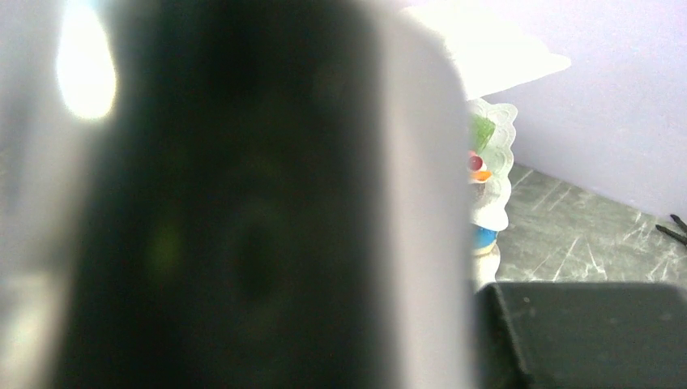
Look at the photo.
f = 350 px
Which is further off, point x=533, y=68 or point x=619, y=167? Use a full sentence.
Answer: Between point x=619, y=167 and point x=533, y=68, the one that lies farther from the camera is point x=619, y=167.
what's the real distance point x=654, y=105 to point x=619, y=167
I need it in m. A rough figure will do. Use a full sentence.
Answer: In the real scene, point x=654, y=105 and point x=619, y=167 are separated by 0.10 meters, point to point.
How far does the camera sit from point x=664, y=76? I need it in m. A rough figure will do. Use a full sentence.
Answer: By my estimate, point x=664, y=76 is 0.42 meters from the camera.
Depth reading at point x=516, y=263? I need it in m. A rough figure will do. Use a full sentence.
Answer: Point x=516, y=263 sits 0.47 meters from the camera.
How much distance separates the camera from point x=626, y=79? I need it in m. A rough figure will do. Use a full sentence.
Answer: The camera sees point x=626, y=79 at a depth of 0.44 meters.
